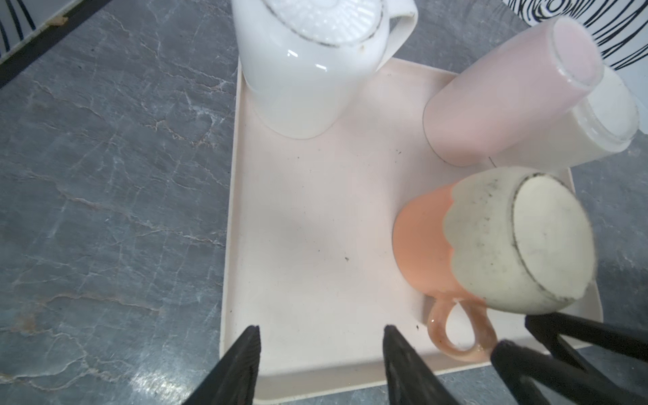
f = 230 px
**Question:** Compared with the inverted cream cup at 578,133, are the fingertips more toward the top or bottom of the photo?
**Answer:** bottom

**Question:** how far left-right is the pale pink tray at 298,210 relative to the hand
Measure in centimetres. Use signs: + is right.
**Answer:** -1.7

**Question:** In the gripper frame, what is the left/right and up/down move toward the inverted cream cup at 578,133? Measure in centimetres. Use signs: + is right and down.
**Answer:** (+21.6, -5.4)

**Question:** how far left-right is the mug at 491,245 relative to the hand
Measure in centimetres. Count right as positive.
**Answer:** +9.5

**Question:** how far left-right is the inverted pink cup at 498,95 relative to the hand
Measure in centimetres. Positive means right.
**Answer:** +13.7

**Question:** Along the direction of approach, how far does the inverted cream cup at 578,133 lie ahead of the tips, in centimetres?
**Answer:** 13.0

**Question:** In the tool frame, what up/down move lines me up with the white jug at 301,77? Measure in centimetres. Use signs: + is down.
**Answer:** -9.1

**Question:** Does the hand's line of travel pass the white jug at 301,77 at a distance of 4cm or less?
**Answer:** no

